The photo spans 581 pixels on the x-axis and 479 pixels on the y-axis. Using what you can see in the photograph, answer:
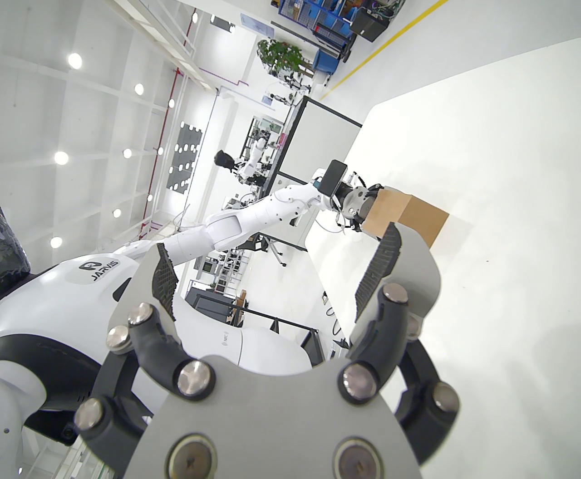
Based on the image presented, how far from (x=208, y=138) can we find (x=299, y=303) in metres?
5.437

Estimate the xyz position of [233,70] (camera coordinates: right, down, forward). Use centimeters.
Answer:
(-123.6, -420.5, 557.1)

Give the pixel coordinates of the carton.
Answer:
(407,217)

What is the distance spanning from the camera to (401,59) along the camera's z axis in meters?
2.092

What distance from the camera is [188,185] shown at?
246.54 inches

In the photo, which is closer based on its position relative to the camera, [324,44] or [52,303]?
[52,303]

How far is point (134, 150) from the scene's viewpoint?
16.370 feet

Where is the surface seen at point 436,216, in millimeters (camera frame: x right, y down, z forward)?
(250, -23, 337)

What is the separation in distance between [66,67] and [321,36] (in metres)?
4.081

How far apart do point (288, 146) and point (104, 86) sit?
4.434 metres

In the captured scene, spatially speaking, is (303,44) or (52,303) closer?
(52,303)

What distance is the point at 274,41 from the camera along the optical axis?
13.872ft

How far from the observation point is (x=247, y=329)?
0.544m

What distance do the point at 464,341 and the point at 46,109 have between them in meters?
4.800

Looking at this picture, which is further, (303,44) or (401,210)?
(303,44)

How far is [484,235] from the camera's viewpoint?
0.276 meters

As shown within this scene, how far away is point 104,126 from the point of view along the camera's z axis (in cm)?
395.4

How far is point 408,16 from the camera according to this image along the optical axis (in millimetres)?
2211
